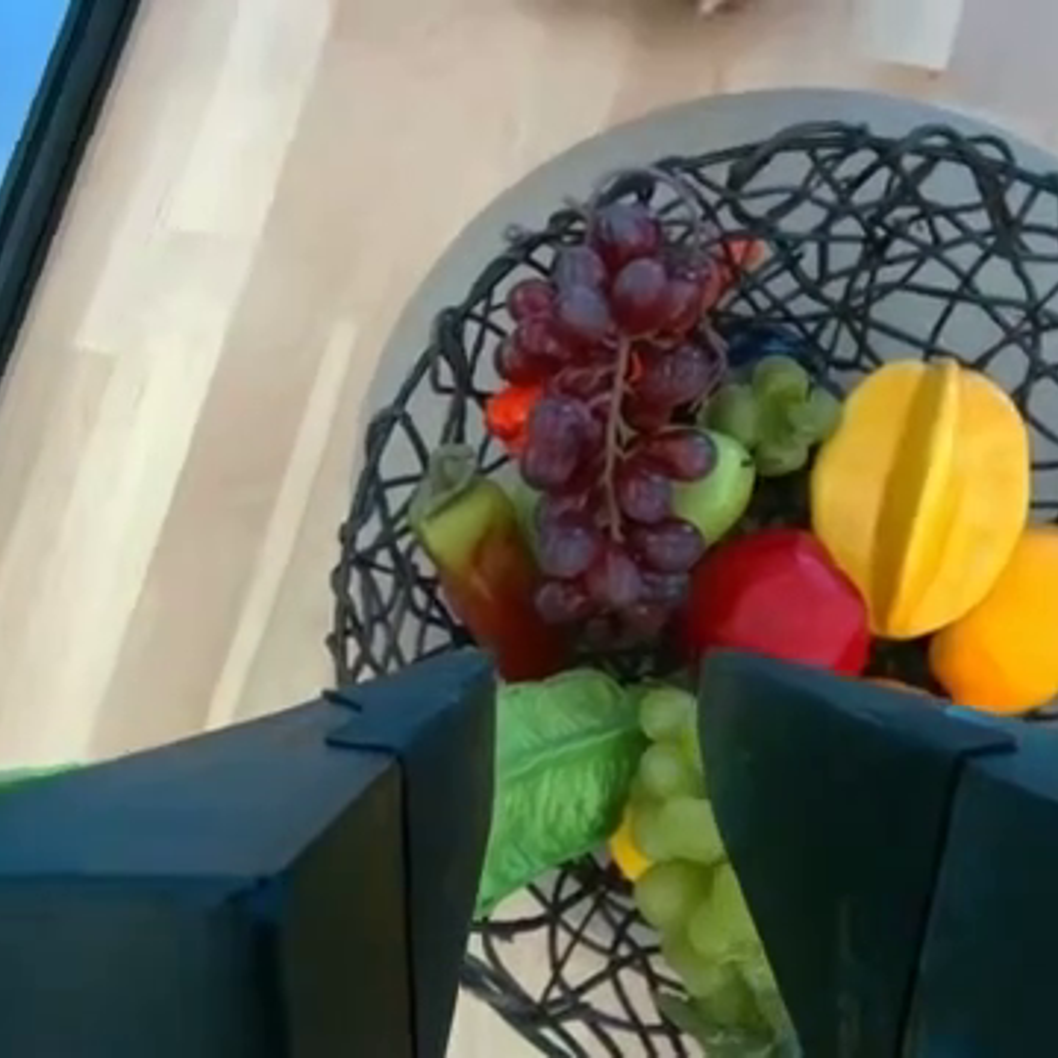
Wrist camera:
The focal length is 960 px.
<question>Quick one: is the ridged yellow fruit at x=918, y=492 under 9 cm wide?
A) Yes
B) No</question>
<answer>A)</answer>
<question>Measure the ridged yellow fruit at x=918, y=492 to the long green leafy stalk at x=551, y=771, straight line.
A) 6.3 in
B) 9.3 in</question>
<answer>A)</answer>
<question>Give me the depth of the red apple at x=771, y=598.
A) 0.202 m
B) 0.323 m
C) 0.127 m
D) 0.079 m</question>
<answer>B)</answer>
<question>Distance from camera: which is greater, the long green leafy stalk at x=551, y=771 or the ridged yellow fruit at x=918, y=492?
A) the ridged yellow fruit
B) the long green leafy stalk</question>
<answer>A)</answer>
